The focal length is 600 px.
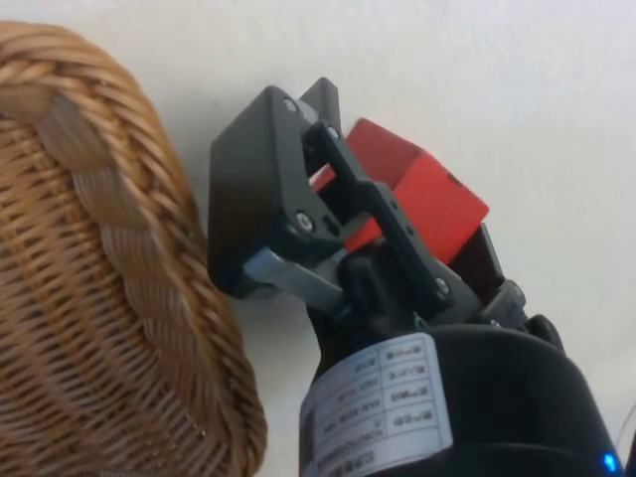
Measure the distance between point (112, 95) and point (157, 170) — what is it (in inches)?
0.90

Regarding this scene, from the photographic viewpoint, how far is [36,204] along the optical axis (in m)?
0.210

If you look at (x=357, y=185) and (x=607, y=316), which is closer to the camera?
(x=357, y=185)

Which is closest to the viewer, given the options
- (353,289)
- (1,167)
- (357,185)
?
(353,289)

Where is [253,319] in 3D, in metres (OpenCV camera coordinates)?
(-0.032, 0.034, 0.288)

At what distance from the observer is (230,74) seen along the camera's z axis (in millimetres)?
234

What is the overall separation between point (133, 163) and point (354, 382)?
0.089 metres

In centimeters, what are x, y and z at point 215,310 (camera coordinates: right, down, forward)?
(-3.4, 2.0, 19.8)

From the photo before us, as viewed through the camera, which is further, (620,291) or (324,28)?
(620,291)

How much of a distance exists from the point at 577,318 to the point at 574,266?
0.139ft

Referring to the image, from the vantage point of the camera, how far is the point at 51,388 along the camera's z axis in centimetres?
24.2

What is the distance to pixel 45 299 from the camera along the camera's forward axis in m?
0.225

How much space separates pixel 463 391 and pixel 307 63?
0.168 m

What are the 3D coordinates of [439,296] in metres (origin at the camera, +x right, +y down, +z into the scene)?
(0.030, 0.012, 0.151)

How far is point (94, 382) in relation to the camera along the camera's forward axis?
0.248 m

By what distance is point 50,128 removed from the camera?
0.187 meters

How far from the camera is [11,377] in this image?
23.2 centimetres

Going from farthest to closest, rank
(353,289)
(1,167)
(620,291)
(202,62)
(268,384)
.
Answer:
(620,291) > (268,384) > (202,62) > (1,167) > (353,289)

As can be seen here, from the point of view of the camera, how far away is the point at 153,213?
0.176 m

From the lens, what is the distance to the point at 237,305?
0.281 m

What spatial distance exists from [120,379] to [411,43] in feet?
0.616

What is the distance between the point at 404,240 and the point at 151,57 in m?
0.123

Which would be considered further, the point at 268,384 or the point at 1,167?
the point at 268,384
